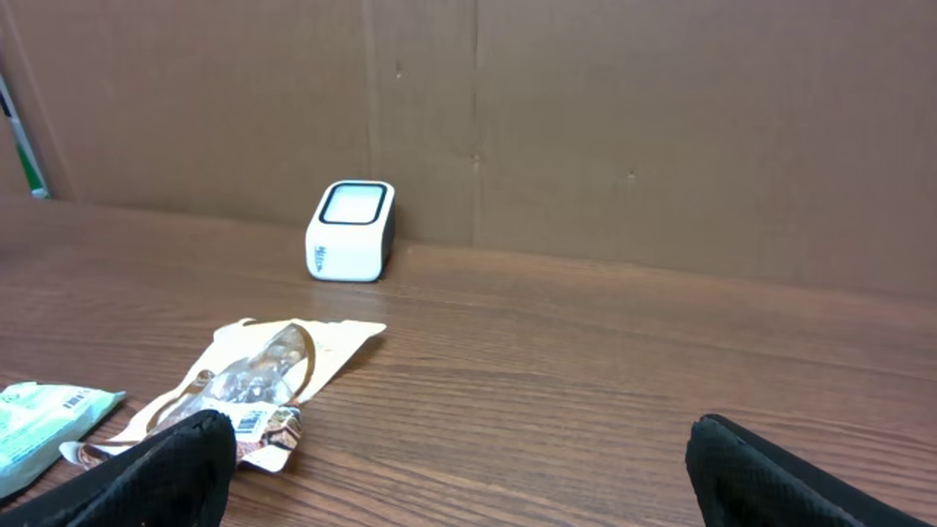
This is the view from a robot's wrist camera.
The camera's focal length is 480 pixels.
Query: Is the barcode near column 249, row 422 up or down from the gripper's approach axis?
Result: down
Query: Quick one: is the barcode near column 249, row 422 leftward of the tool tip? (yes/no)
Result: yes
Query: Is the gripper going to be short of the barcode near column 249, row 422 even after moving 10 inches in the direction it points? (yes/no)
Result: no
